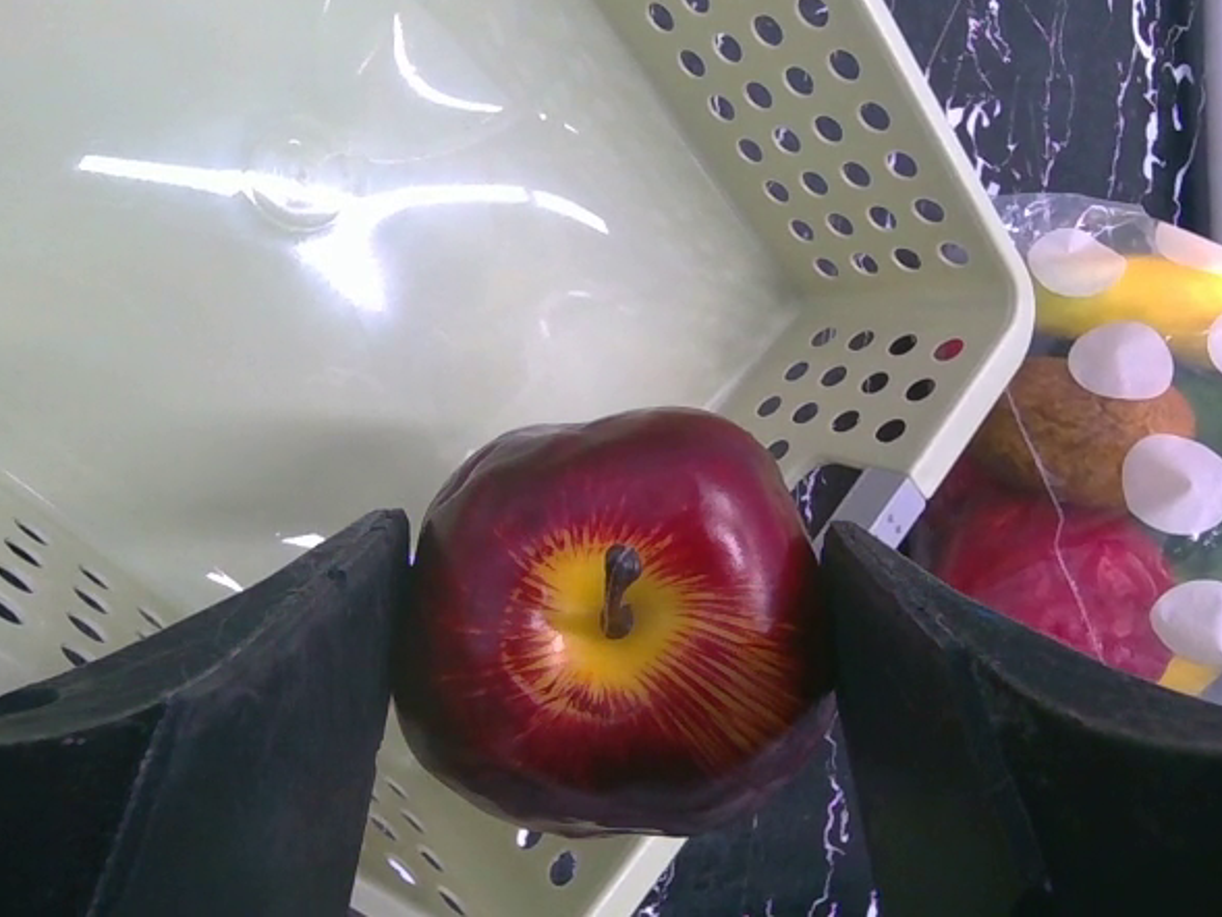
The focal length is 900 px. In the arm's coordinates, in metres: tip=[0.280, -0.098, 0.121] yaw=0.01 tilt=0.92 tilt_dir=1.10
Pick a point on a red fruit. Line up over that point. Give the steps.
Red fruit: pixel (615, 658)
Where the gripper would land: (612, 534)
Offset right in the image ≈ -0.015 m
Offset up in the image ≈ -0.010 m
Image right, in the arm's axes = (cos(yaw), sin(yaw)) = (cos(0.01), sin(0.01)) = (1.000, 0.010)
Image up, in the arm's axes = (-sin(yaw), cos(yaw)) = (-0.010, 1.000)
Move = offset right × image right + offset up × image up = -0.015 × (1.000, 0.010) + (-0.010) × (-0.010, 1.000) = (-0.015, -0.010) m
New position = tip + move = (0.280, -0.098) + (-0.015, -0.010) = (0.265, -0.108) m
Distance to move = √((-0.015)² + (-0.010)²) = 0.018 m
Already lined up (within 0.02 m)? 0.018 < 0.02, so yes
